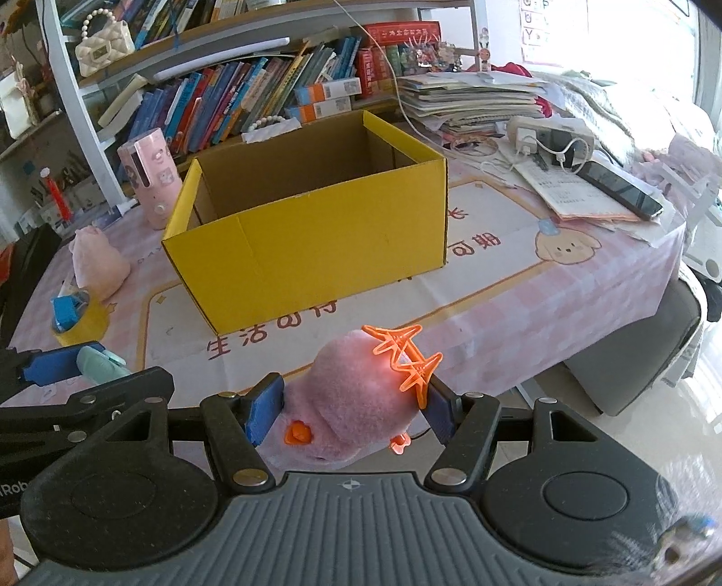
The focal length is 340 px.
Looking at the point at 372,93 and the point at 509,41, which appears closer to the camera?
the point at 372,93

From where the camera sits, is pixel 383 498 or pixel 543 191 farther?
pixel 543 191

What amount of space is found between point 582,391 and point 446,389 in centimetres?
113.8

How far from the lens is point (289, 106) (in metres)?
0.692

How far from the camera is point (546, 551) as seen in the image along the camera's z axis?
0.034m

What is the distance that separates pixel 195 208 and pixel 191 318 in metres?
0.120

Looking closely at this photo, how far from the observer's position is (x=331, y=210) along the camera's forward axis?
0.835ft

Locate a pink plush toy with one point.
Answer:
[357, 397]

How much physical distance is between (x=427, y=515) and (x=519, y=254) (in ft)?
1.152

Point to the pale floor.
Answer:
(654,451)

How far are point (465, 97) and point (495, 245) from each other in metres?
0.367

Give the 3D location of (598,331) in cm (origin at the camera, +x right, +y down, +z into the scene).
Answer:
(35.7, 4.5, 38.7)

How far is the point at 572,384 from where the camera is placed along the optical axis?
939 millimetres

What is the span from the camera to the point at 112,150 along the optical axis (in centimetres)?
59.9

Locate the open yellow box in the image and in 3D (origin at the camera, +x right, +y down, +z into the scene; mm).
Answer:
(312, 244), at (-30, -46, 274)

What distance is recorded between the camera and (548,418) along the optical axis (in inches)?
2.85

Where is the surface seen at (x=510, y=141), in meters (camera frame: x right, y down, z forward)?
(0.298, -0.293, 0.524)

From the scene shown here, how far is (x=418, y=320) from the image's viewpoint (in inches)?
11.66

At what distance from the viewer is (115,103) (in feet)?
1.691

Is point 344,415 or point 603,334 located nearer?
point 344,415

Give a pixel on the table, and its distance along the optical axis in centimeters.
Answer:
(519, 289), 30.3 centimeters
